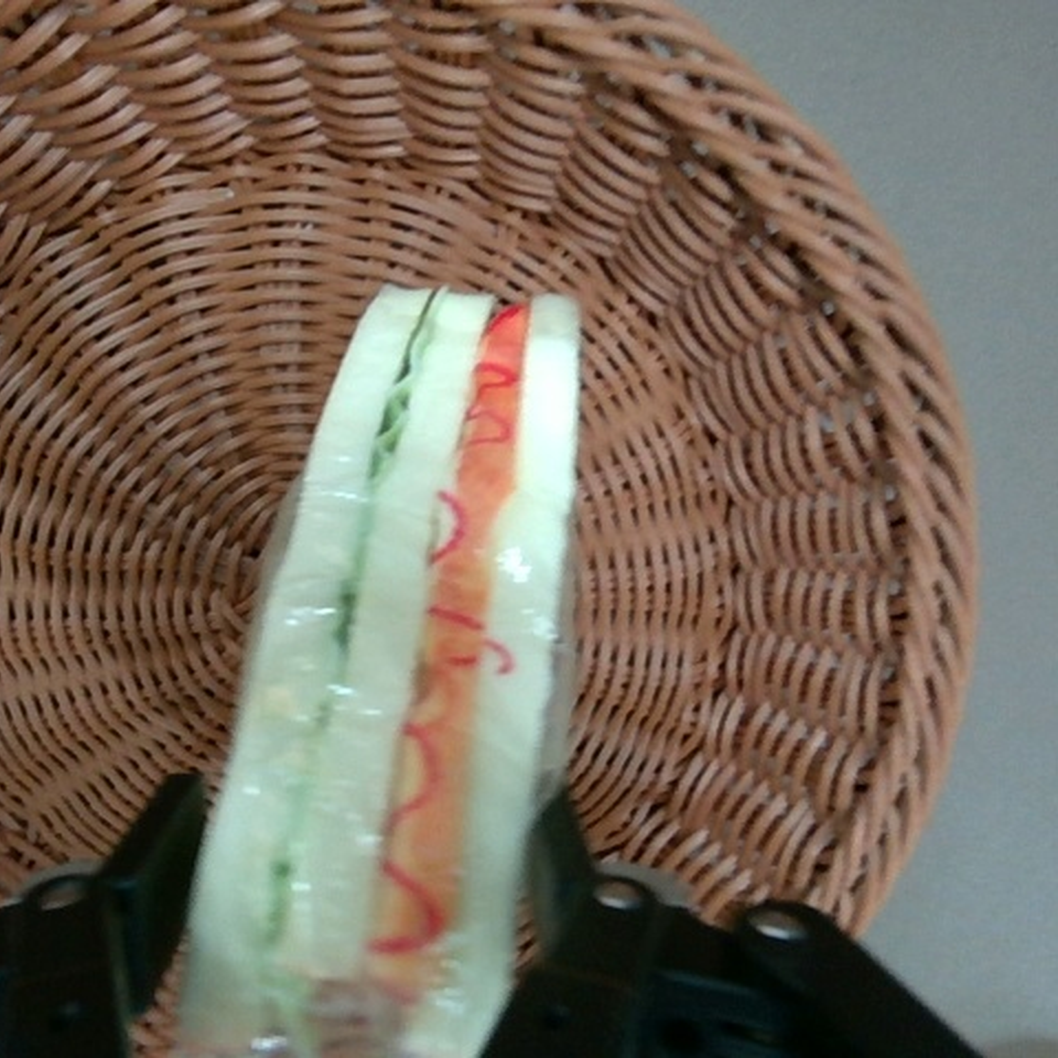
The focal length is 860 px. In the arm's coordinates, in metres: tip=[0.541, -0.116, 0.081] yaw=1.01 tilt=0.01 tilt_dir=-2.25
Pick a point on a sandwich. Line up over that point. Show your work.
Sandwich: at (395, 706)
Where the gripper would land: (370, 814)
Gap right in the picture ≈ 0.006 m
Gap up in the picture ≈ 0.028 m
Picture right, in the arm's axes = (cos(yaw), sin(yaw)) = (cos(1.01), sin(1.01)) = (0.532, 0.847)
Picture up, in the arm's axes = (-sin(yaw), cos(yaw)) = (-0.847, 0.532)
Move = gap right × picture right + gap up × picture up = 0.006 × (0.532, 0.847) + 0.028 × (-0.847, 0.532) = (-0.021, 0.020) m
New position = tip + move = (0.541, -0.116) + (-0.021, 0.020) = (0.520, -0.096) m
Distance to move = √((-0.021)² + 0.020²) = 0.029 m
Lined up already (within 0.02 m)? 0.029 ≥ 0.02, so no
